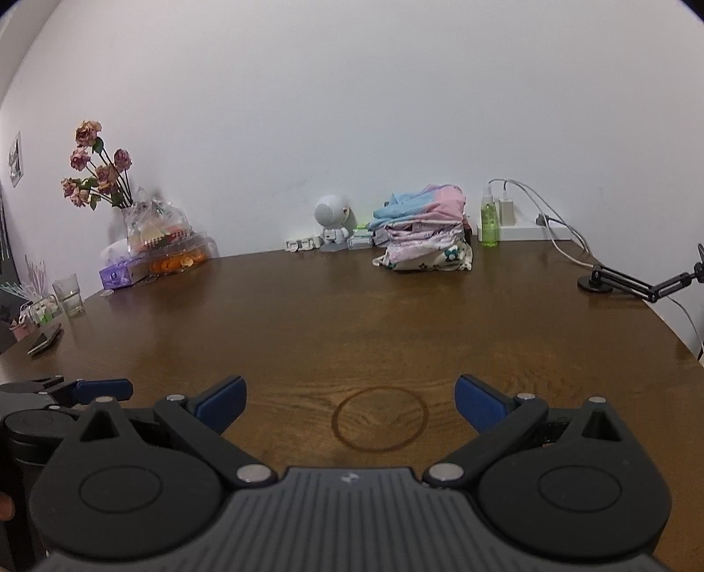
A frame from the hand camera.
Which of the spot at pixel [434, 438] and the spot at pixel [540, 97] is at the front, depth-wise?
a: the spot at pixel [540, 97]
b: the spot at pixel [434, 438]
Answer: b: the spot at pixel [434, 438]
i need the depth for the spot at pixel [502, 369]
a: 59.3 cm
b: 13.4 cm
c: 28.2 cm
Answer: c: 28.2 cm
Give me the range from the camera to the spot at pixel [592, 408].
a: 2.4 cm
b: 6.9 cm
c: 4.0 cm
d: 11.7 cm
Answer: b: 6.9 cm
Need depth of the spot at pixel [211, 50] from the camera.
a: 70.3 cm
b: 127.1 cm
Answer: a: 70.3 cm
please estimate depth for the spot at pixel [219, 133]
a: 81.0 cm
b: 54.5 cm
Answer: a: 81.0 cm
